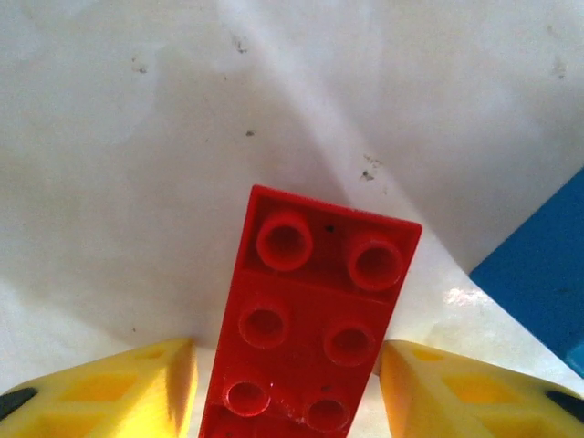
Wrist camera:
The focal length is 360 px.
Holding the blue lego at <532, 274> in place, would the gripper need a rightward shift to come in line with it?

Yes

State whether the red lego at <321, 268> lies to the right or left of the blue lego at <532, 274> as seen in the image.

Left

Based on this camera view, which vertical direction (down or up) decreases the gripper's distance from the blue lego at <532, 274>?

Up

